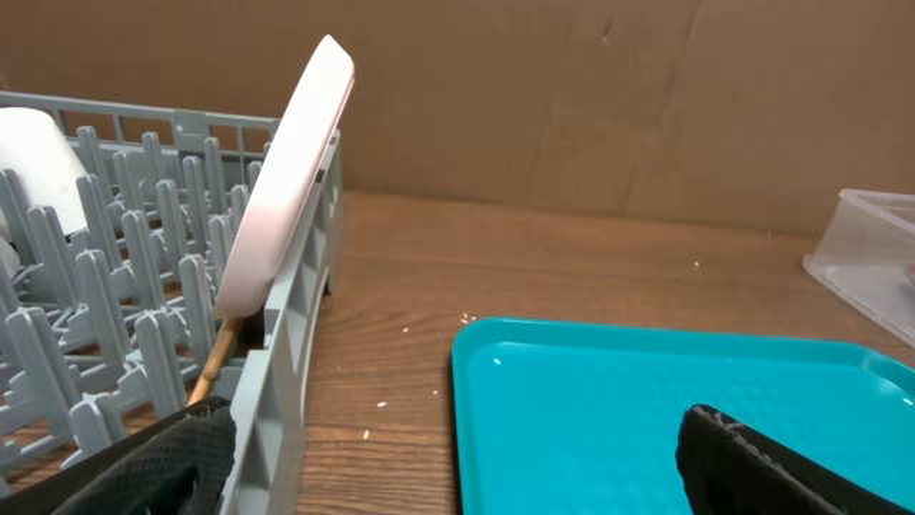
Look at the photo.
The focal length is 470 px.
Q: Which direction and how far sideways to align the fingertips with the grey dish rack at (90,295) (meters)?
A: Left: 0.212 m.
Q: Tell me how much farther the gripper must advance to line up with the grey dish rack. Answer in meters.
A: ~0.157 m.
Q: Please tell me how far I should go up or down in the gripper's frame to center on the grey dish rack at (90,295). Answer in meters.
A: Down: 0.064 m.
